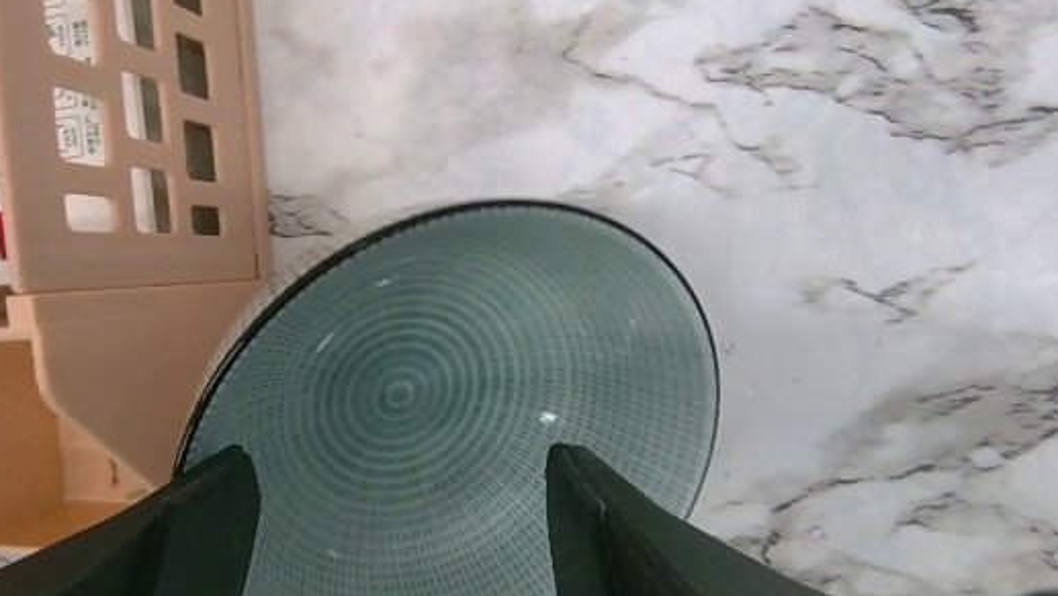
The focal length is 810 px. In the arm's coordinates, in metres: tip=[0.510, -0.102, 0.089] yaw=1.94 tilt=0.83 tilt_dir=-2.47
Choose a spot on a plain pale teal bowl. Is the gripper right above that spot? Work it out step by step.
Plain pale teal bowl: at (402, 388)
Going straight down, the gripper lands at: (463, 425)
Offset right in the picture ≈ -0.013 m
Offset up in the picture ≈ 0.010 m
Picture right, in the arm's axes = (cos(yaw), sin(yaw)) = (cos(1.94), sin(1.94)) = (-0.361, 0.933)
Picture up, in the arm's axes = (-sin(yaw), cos(yaw)) = (-0.933, -0.361)
Move = offset right × picture right + offset up × picture up = -0.013 × (-0.361, 0.933) + 0.010 × (-0.933, -0.361) = (-0.005, -0.016) m
New position = tip + move = (0.510, -0.102) + (-0.005, -0.016) = (0.505, -0.118) m
Distance to move = √((-0.005)² + (-0.016)²) = 0.017 m
Lined up (within 0.02 m)? 0.017 < 0.02, so yes
